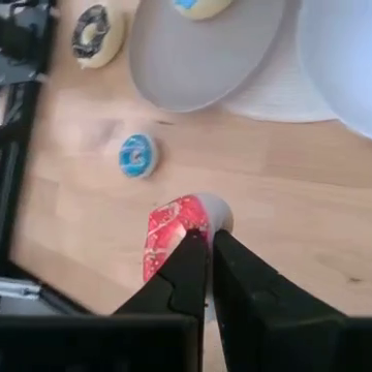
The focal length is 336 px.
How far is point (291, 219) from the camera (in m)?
0.267
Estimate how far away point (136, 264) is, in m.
0.371
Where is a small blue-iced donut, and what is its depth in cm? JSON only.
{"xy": [137, 155], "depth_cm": 36.3}
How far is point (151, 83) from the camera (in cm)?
37.2
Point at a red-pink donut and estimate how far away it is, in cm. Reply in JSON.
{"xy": [167, 237], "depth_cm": 11.6}
